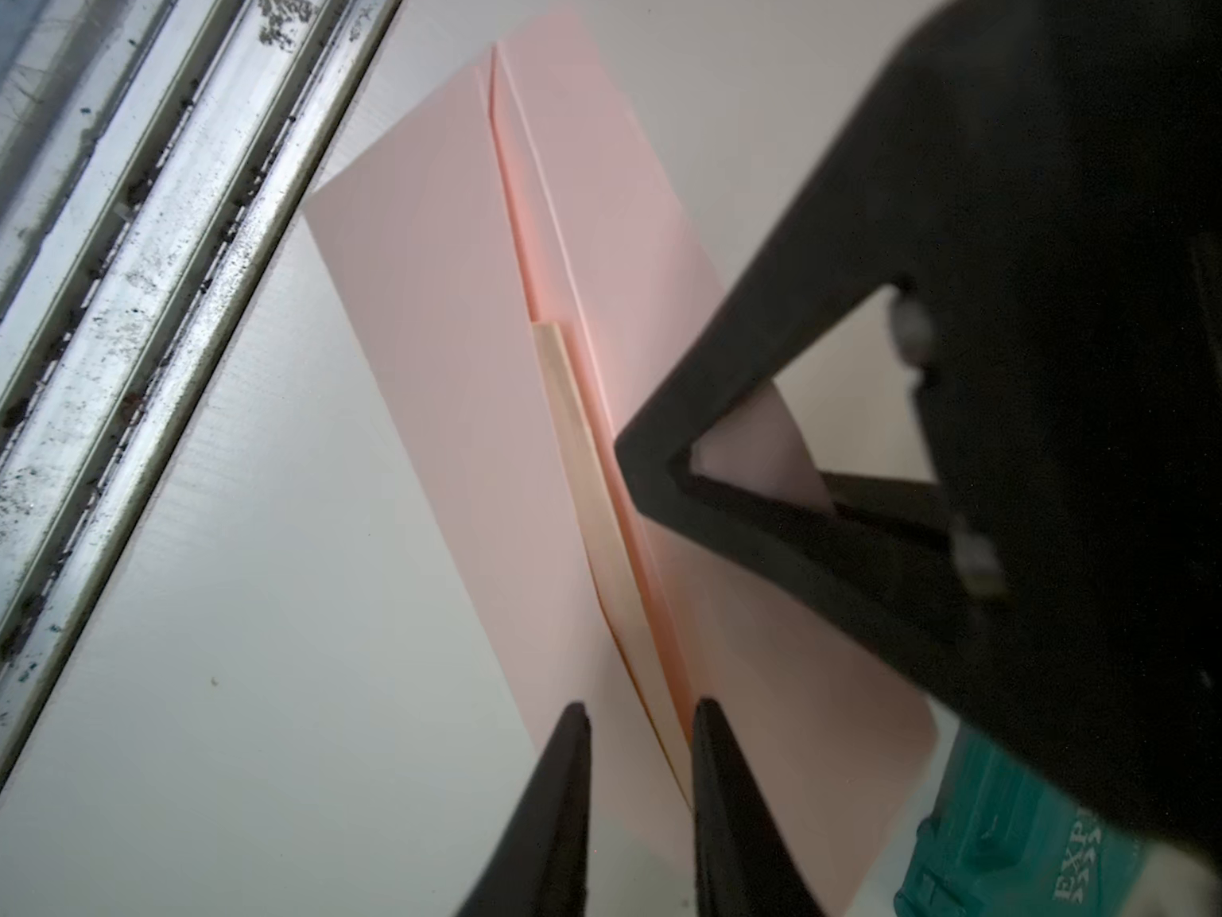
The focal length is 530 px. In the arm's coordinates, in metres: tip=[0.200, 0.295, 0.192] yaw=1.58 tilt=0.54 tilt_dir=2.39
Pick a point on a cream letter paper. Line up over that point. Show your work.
Cream letter paper: at (587, 475)
Where the gripper would land: (492, 511)
Gap right in the image ~ -0.001 m
Gap up in the image ~ 0.040 m
Image right, in the arm's axes = (cos(yaw), sin(yaw)) = (cos(1.58), sin(1.58)) = (-0.009, 1.000)
Image up, in the arm's axes = (-sin(yaw), cos(yaw)) = (-1.000, -0.009)
Move = gap right * image right + gap up * image up = -0.001 * (-0.009, 1.000) + 0.040 * (-1.000, -0.009) = (-0.040, -0.001) m
Goal = tip + move = (0.200, 0.295) + (-0.040, -0.001) = (0.160, 0.294) m
Distance to move = sqrt((-0.040)**2 + (-0.001)**2) = 0.040 m
Lined up before moving (within 0.02 m)? 0.040 >= 0.02, so no
